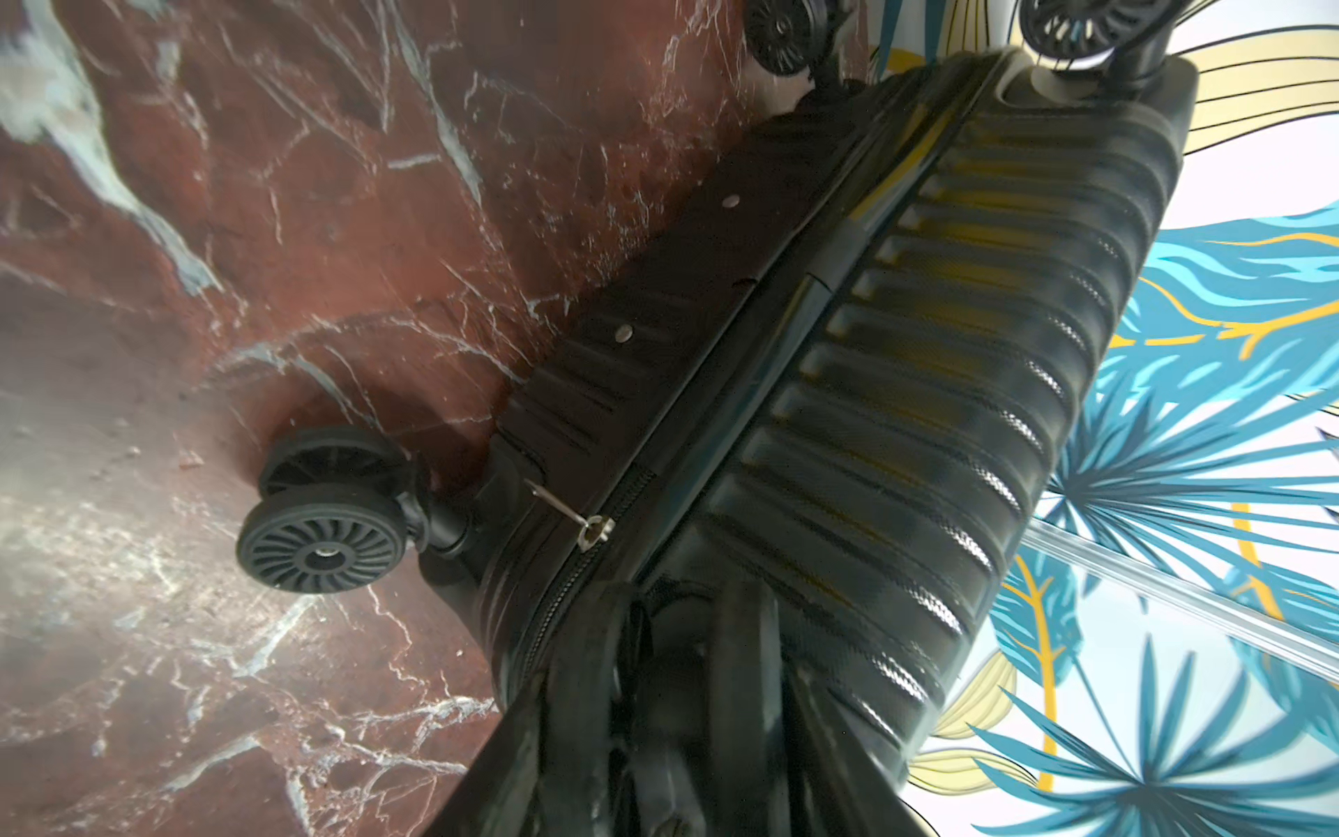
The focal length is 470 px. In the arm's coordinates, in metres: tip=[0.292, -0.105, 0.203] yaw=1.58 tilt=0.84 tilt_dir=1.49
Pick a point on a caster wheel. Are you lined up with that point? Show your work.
Caster wheel: at (323, 455)
Going straight down, the gripper lands at: (348, 386)
Gap right in the picture ≈ -0.020 m
Gap up in the picture ≈ -0.014 m
Picture right, in the arm's axes = (cos(yaw), sin(yaw)) = (cos(1.58), sin(1.58)) = (-0.009, 1.000)
Picture up, in the arm's axes = (-sin(yaw), cos(yaw)) = (-1.000, -0.009)
Move = gap right · picture right + gap up · picture up = -0.020 · (-0.009, 1.000) + (-0.014) · (-1.000, -0.009) = (0.014, -0.020) m
New position = tip + move = (0.292, -0.105) + (0.014, -0.020) = (0.306, -0.125) m
Length of the move = √(0.014² + (-0.020)²) = 0.024 m
Lined up (within 0.02 m)? 0.024 ≥ 0.02, so no
